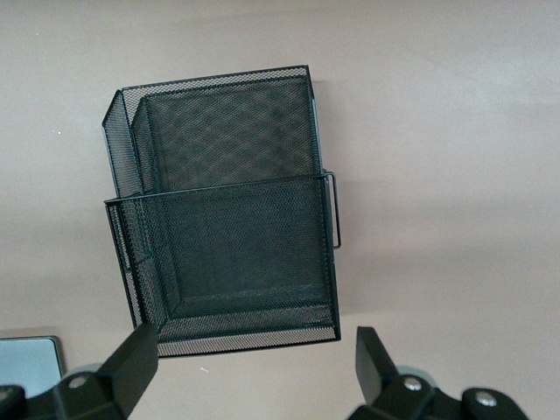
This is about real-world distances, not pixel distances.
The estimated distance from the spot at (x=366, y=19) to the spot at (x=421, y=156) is 210 millimetres.
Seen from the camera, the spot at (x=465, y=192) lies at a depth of 512 millimetres.
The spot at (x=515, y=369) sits 561 millimetres from the camera.
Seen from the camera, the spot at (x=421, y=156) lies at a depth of 505 millimetres.
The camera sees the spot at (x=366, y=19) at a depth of 473 millimetres.
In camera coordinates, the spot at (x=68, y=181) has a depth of 525 millimetres.
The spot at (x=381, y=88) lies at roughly 489 millimetres from the camera.
